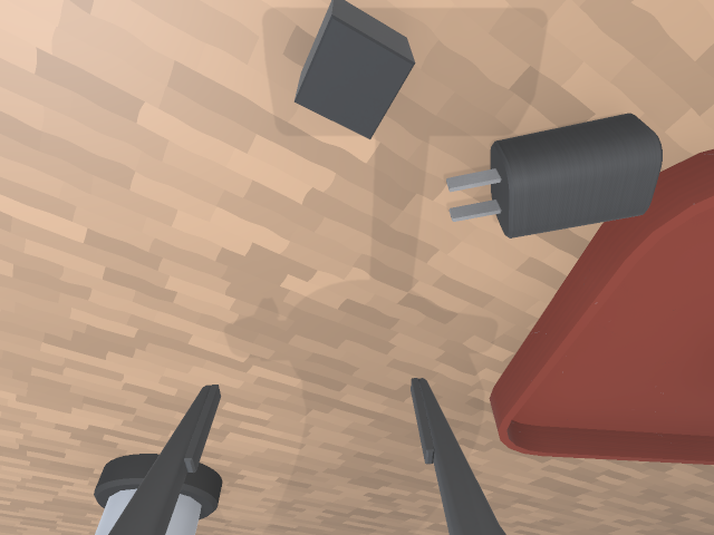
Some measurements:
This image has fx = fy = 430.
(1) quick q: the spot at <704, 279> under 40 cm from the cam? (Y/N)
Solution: Y.
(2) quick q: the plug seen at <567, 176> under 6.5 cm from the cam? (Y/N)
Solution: N.
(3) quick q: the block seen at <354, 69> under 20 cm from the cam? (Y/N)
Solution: Y.
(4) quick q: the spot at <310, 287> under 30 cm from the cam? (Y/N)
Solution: Y.
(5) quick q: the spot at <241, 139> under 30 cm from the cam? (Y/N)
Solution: Y.
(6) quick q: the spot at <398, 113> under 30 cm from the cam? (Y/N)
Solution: Y.
